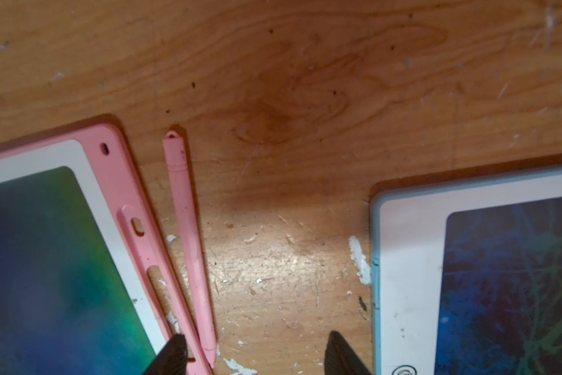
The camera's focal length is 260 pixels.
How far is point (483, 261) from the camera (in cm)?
11.4
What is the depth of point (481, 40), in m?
0.091
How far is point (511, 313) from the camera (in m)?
0.122
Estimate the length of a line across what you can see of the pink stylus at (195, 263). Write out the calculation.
Physical span ≈ 12.0 cm
Opposite edges: (170, 130), (214, 362)
Span in pixels = √((214 - 170)² + (362 - 130)²) = 236 px
